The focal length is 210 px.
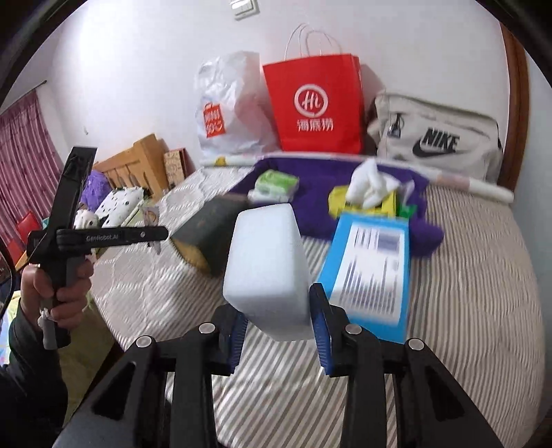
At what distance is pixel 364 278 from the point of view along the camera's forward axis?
182 mm

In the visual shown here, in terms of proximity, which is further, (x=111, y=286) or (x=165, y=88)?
(x=165, y=88)

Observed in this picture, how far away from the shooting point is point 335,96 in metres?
0.410

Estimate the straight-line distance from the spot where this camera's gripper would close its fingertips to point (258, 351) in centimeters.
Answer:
12.2

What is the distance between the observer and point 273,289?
8.5 cm

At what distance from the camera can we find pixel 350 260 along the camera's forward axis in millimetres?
202

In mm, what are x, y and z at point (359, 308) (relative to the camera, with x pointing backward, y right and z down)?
(-162, 66, 62)

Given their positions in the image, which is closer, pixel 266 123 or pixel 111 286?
pixel 111 286

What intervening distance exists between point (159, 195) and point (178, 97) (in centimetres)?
56.4

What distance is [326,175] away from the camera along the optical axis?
443mm

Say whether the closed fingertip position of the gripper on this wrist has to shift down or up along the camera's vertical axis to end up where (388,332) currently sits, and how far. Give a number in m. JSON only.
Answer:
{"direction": "down", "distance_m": 0.041}

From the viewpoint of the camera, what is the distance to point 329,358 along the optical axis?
6.6 cm

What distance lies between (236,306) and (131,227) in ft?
0.514

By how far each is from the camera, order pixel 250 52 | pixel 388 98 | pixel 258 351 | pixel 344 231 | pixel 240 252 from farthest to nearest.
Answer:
pixel 250 52 → pixel 388 98 → pixel 344 231 → pixel 258 351 → pixel 240 252

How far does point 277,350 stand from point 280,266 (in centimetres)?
15.8

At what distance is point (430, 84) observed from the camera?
349 mm

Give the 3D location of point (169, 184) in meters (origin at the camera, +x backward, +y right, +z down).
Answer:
(-1.007, -0.596, -0.268)

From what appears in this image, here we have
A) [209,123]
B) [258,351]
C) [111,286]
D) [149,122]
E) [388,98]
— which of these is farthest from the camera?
[149,122]

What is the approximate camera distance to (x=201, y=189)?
53.2cm

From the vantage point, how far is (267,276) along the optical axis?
89 mm

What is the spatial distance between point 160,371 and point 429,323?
25.4cm

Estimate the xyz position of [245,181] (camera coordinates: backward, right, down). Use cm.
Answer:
(-43.1, -7.4, -11.2)

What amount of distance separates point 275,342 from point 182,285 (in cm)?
17.0

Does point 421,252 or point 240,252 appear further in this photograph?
point 421,252

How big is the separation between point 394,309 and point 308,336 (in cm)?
7.9

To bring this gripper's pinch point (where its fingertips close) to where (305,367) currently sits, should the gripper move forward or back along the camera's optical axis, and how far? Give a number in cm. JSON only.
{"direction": "forward", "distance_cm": 5.5}

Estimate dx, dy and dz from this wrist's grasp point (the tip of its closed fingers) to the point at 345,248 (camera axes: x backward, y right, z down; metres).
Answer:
(-0.085, 0.066, -0.022)
